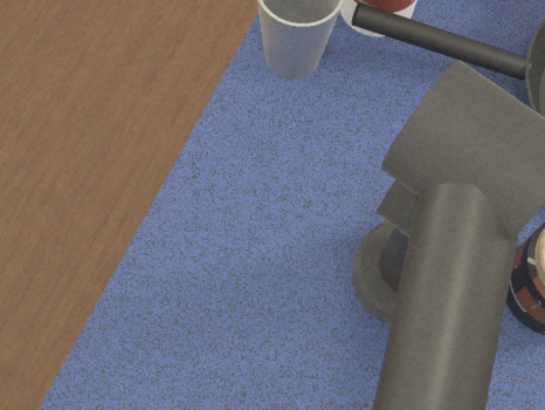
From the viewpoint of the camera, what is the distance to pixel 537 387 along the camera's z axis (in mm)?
696

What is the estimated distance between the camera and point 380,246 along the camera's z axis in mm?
699

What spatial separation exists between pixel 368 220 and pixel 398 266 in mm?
111

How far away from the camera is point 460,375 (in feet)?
1.250

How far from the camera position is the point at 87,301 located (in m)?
1.608

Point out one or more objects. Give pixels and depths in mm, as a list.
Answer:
- cup (297, 0): 771 mm

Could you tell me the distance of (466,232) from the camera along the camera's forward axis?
0.393 m

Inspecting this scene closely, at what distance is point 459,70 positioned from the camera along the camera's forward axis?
0.410 m

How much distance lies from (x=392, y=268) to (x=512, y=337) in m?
0.143

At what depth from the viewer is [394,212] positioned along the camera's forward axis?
549 millimetres

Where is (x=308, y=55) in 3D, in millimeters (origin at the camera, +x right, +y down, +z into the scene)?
(33, -136, 749)

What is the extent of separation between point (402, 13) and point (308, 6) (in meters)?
0.093

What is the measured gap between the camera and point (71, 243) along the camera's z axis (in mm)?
1651

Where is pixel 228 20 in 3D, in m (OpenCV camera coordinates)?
(-0.099, -0.417, 1.859)
